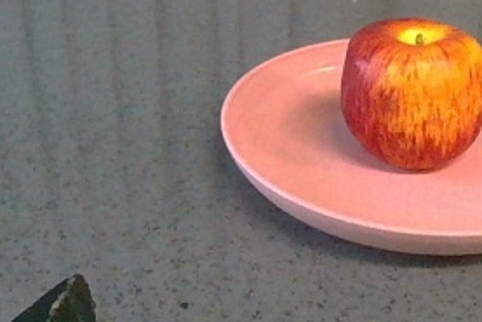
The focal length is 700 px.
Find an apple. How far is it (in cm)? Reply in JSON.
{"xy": [413, 72], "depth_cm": 30.8}
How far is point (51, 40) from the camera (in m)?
0.50
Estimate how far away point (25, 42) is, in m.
0.50
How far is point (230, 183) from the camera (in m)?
0.34
